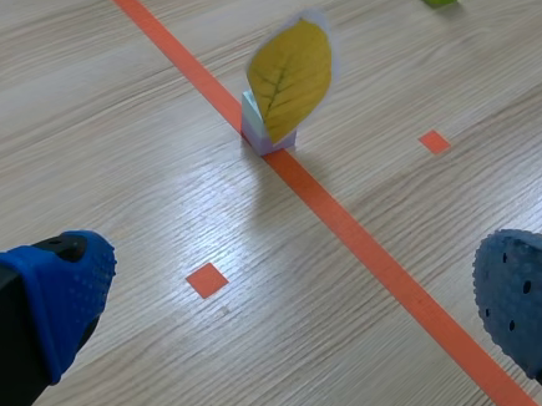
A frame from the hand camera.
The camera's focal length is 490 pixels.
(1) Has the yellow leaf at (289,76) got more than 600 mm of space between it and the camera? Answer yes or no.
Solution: no
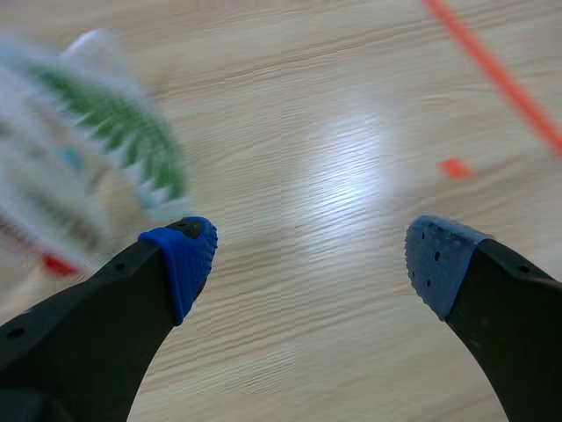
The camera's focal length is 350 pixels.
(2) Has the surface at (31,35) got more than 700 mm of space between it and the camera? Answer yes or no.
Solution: no
